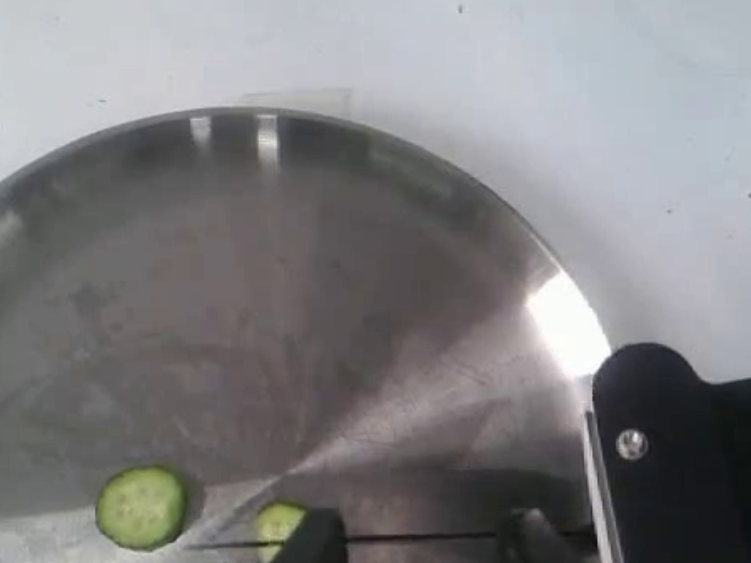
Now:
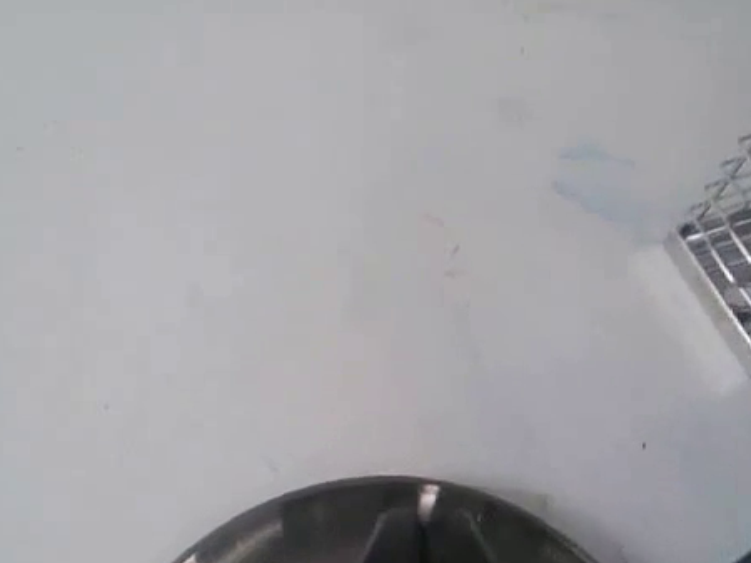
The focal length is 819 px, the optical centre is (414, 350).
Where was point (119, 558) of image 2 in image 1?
out of view
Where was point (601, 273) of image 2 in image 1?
out of view
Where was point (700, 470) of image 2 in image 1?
[539, 31]
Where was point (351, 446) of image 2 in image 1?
[93, 73]
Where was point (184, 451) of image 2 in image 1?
out of view
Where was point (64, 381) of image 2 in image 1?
out of view
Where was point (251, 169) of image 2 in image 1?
out of view
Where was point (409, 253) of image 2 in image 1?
out of view
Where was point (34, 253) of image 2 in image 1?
out of view
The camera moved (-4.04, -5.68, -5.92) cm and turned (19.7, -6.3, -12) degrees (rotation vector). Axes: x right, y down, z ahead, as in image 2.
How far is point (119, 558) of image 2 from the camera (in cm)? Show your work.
In image 1: out of view, so can't triangulate
Depth by eye: about 34.5 cm
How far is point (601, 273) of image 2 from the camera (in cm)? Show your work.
In image 1: out of view, so can't triangulate
Depth by eye: about 49.9 cm
